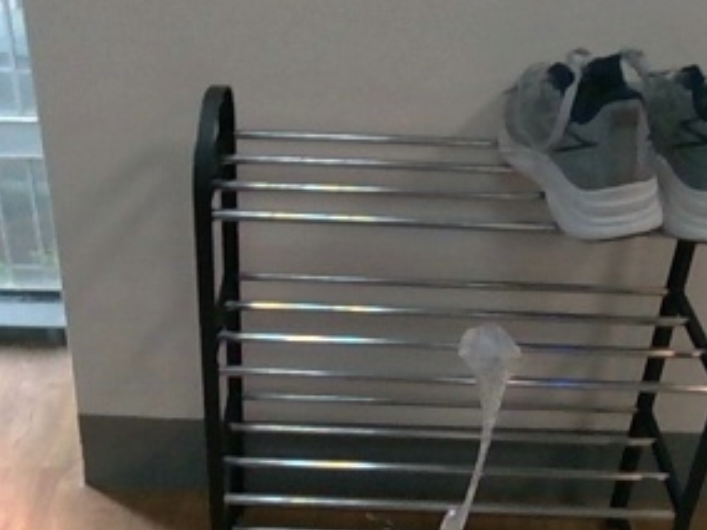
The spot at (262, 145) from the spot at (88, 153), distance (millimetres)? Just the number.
177

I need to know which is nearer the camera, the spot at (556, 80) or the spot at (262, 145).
spot at (556, 80)

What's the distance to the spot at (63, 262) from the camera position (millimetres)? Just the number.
1082

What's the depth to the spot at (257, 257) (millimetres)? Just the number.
1071

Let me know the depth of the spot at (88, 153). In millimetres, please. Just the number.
1004

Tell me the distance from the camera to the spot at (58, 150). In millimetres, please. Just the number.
1009

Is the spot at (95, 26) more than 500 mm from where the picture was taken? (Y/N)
Y

